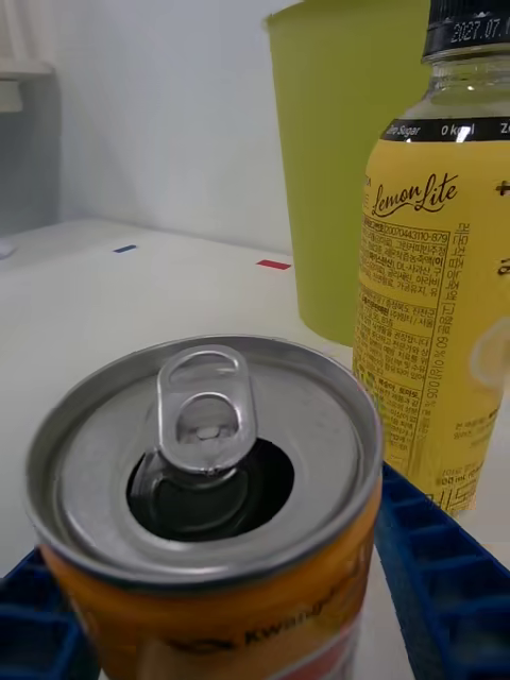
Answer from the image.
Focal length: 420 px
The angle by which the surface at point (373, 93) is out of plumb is 6°.
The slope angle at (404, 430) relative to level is 90°.
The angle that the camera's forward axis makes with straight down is 61°.
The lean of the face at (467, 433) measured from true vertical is 1°.
